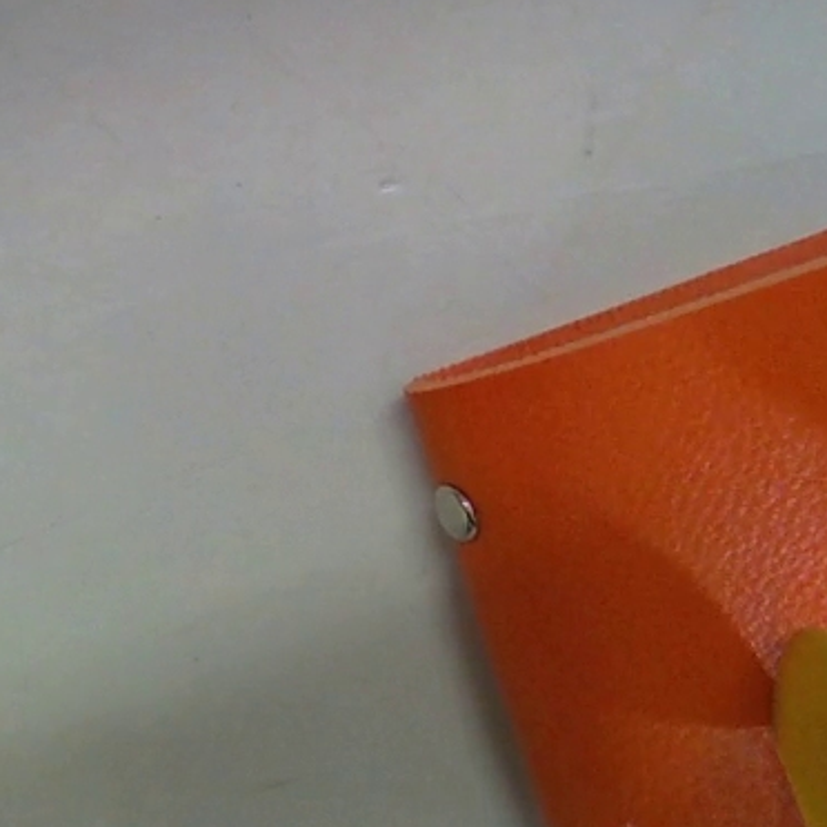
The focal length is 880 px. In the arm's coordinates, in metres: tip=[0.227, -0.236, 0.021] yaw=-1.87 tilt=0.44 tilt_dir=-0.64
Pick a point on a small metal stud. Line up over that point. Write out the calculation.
Small metal stud: pixel (456, 512)
Going straight down, the gripper lands at: (321, 654)
Offset right in the image ≈ 0.013 m
Offset up in the image ≈ 0.018 m
Image right, in the arm's axes = (cos(yaw), sin(yaw)) = (cos(-1.87), sin(-1.87)) = (-0.295, -0.956)
Image up, in the arm's axes = (-sin(yaw), cos(yaw)) = (0.956, -0.295)
Move = offset right · image right + offset up · image up = 0.013 · (-0.295, -0.956) + 0.018 · (0.956, -0.295) = (0.013, -0.018) m
New position = tip + move = (0.227, -0.236) + (0.013, -0.018) = (0.240, -0.254) m
Distance to move = √(0.013² + (-0.018)²) = 0.022 m
Lined up to begin with (within 0.02 m)? 0.022 ≥ 0.02, so no
